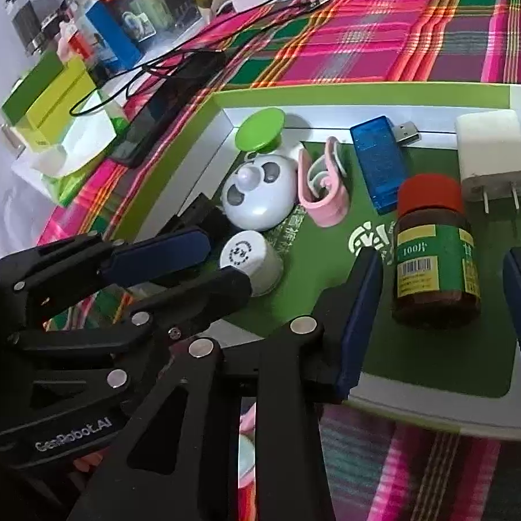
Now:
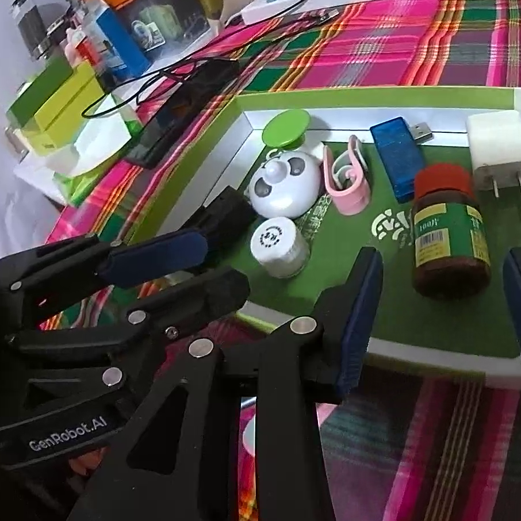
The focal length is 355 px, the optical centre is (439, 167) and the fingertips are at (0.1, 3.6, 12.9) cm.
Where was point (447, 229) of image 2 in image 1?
[436, 257]
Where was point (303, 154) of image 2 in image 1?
[279, 158]
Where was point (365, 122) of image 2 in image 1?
[347, 120]
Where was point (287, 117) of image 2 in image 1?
[263, 116]
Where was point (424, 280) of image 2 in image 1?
[407, 313]
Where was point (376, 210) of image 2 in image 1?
[354, 222]
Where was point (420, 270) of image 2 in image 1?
[402, 301]
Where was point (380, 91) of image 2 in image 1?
[364, 87]
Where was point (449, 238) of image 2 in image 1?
[438, 269]
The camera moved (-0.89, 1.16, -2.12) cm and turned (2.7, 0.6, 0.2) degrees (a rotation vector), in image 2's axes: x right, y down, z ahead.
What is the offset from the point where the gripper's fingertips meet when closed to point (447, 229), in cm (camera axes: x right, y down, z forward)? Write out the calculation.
In image 1: (436, 257)
Lens distortion: small
Without the rotation = (436, 257) rotated by (-2.7, -0.6, -0.2) degrees = (433, 275)
Parallax in y = 275 - 229 = 46 px
Pixels from centre = 275 - 167 = 108 px
Depth = (focal length * move down - pixels from centre * move ahead) / parallax = (355 * 1.16 - 108 * (-2.12)) / 46 = (411.8 - (-228.96)) / 46 = 640.76 / 46 = 13.9 cm
Right of the camera = (x - centre x) * depth / focal length = (447 - 439) * 13.9 / 355 = 0.3 cm
Down from the camera = (y - centre y) * depth / focal length = (229 - 167) * 13.9 / 355 = 2.4 cm
Offset = (right, down, depth) - fingertips = (0.3, 2.4, 13.9) - (0.1, 3.6, 12.9) = (0.2, -1.2, 1.0) cm
Between the fingers? maybe
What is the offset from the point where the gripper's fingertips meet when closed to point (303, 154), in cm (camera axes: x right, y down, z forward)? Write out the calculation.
In image 1: (279, 158)
Lens distortion: too large to triangulate
Estimated depth: about 19.6 cm
Right of the camera: about -7.9 cm
Down from the camera: about -0.7 cm
Offset = (right, down, depth) - fingertips = (-7.9, -0.7, 19.6) - (0.1, 3.6, 12.9) = (-8.0, -4.3, 6.7) cm
Between the fingers? no
